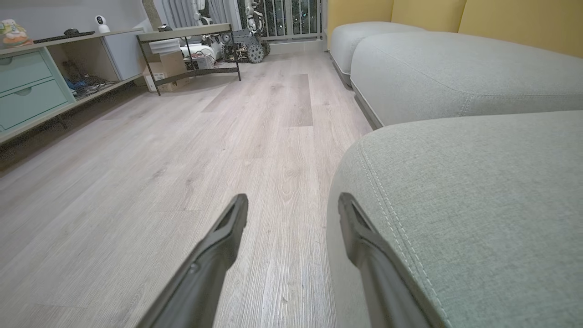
the spot at pixel column 171, row 78 distance from lens (feet): 6.5
est. distance the spot at pixel column 235, row 301 to the spot at pixel column 463, row 155 (feet): 1.7
farther from viewpoint the spot at pixel column 94, row 136 vs the spot at pixel column 109, row 29: spot at pixel column 109, row 29
range the spot at pixel column 83, row 37 to the spot at pixel column 94, row 136 (feet): 2.4
the spot at pixel column 65, row 300 depth (feet): 1.7
nearest pick (the spot at pixel column 83, row 37, the spot at pixel column 235, row 301): spot at pixel column 235, row 301
the spot at pixel column 109, row 29 distance from the spot at pixel column 171, row 78 (feet): 2.6
